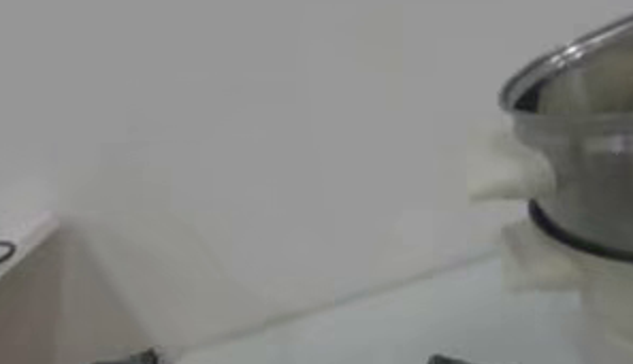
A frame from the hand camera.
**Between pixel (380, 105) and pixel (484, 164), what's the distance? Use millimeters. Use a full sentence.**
Pixel (484, 164) lies at a distance from pixel (380, 105) of about 320 mm.

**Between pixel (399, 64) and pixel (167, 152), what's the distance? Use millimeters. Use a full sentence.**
Pixel (167, 152) lies at a distance from pixel (399, 64) of about 256 mm.

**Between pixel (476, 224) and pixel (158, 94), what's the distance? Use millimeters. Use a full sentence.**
Pixel (158, 94) lies at a distance from pixel (476, 224) of about 354 mm.

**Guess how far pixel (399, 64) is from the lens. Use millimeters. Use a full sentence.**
Pixel (399, 64) sits 696 mm from the camera.

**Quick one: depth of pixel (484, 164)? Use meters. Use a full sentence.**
The camera sees pixel (484, 164) at a depth of 0.396 m.

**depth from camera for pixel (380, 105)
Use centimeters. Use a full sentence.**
Relative to the camera, pixel (380, 105) sits at a depth of 70.8 cm.

